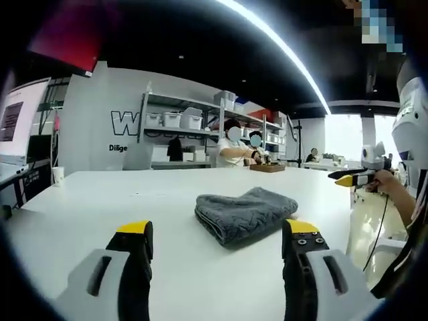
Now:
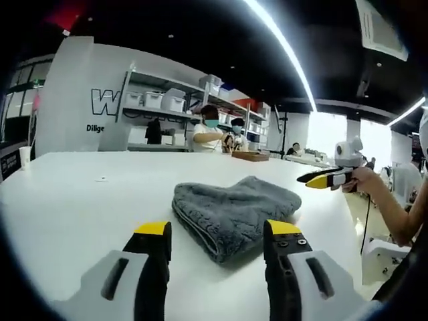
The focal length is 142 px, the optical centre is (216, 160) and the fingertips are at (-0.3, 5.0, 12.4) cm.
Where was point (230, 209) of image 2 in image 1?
[234, 211]
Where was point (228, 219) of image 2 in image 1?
[231, 216]
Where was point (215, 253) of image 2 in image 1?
[221, 238]
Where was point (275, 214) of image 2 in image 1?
[267, 214]
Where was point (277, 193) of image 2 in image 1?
[277, 199]
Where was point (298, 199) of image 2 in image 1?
[293, 203]
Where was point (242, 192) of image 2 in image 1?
[246, 200]
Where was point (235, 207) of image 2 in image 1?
[238, 209]
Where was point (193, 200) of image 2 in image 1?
[209, 206]
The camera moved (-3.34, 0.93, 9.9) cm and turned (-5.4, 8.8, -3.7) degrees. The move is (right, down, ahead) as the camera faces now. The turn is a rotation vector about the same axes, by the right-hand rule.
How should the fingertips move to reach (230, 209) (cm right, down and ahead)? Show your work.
Same point in image 1: (234, 211)
Lens distortion: small
Without the rotation = (234, 211) rotated by (5.4, -8.8, 3.7) degrees = (209, 196)
Shift in x = 209 - 230 = -21 px
Pixels from centre = 209 - 216 = -7 px
Depth = (focal length * move right - pixels from centre * move ahead) / shift = (142 * (-3.34) - (-7) * 9.9) / (-21) = (-474.28 - (-69.3)) / (-21) = -404.98 / (-21) = 19.3 cm
Right of the camera ~ 1.9 cm
Down from the camera ~ 7.0 cm
From the fingertips = (right, down, depth) - fingertips = (1.9, 7.0, 19.3) - (-0.3, 5.0, 12.4) = (2.2, 2.0, 6.9) cm
Between the fingers? no
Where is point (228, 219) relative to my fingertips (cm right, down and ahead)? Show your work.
Same point in image 1: (231, 216)
Lens distortion: small
Without the rotation = (231, 216) rotated by (5.4, -8.8, 3.7) degrees = (206, 201)
Shift in x = 206 - 228 = -22 px
Pixels from centre = 206 - 216 = -10 px
Depth = (focal length * move right - pixels from centre * move ahead) / shift = (142 * (-3.34) - (-10) * 9.9) / (-22) = (-474.28 - (-99)) / (-22) = -375.28 / (-22) = 17.1 cm
Right of the camera ~ 1.5 cm
Down from the camera ~ 7.5 cm
From the fingertips = (right, down, depth) - fingertips = (1.5, 7.5, 17.1) - (-0.3, 5.0, 12.4) = (1.8, 2.5, 4.7) cm
Between the fingers? no
